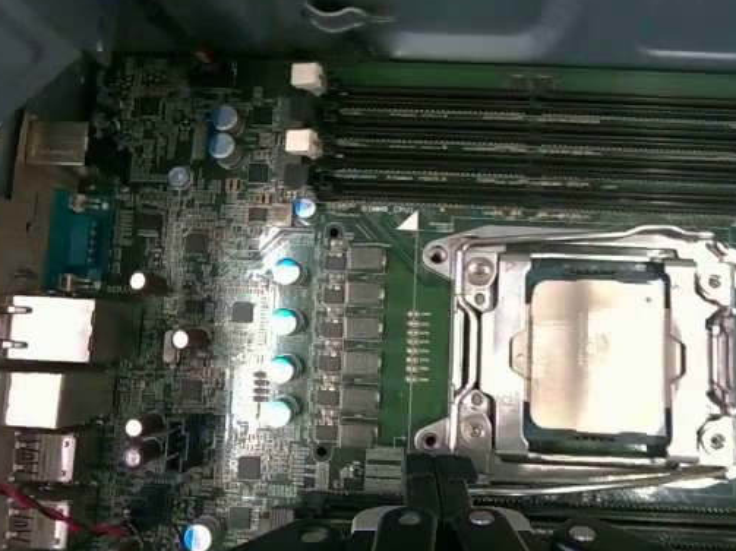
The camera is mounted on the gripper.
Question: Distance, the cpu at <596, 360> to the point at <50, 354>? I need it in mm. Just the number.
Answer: 150

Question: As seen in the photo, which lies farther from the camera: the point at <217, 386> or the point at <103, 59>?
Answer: point at <217, 386>

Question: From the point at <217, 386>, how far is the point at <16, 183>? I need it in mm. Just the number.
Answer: 80

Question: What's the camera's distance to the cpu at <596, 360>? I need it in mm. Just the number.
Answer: 166

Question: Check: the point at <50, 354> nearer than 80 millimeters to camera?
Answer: nope

